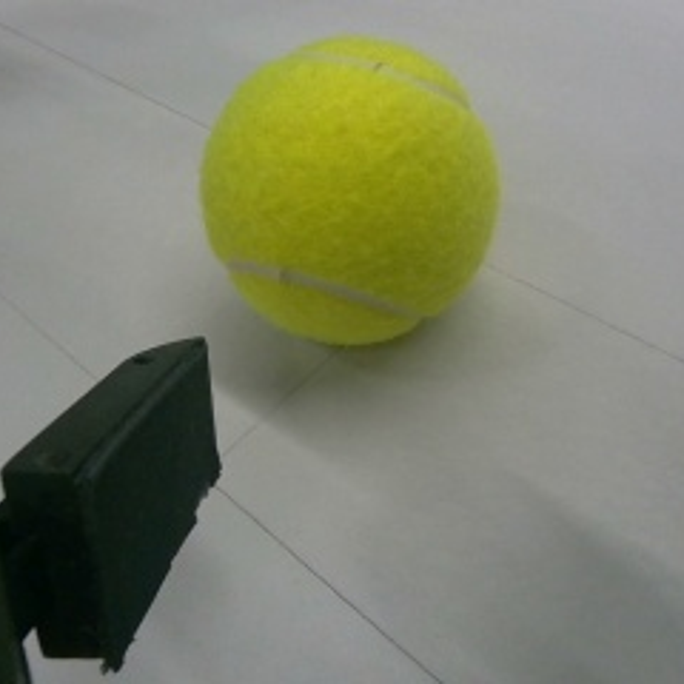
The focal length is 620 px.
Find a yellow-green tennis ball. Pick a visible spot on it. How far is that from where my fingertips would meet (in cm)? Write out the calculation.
Where the fingertips would meet: at (452, 377), depth ≈ 11.2 cm
Yellow-green tennis ball: at (349, 183), depth ≈ 11.1 cm
Ahead = object depth − fingertip depth = 11.1 − 11.2 = -0.1 cm
Right of the fingertips ≈ -1.9 cm
Down from the fingertips ≈ -3.5 cm
Straight-line distance = √(ahead² + right² + down²) = √((-0.1)² + (-1.9)² + (-3.5)²) = 4.0 cm
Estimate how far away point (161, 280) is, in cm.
17.6
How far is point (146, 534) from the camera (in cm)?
7.6
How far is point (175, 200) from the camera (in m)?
0.199
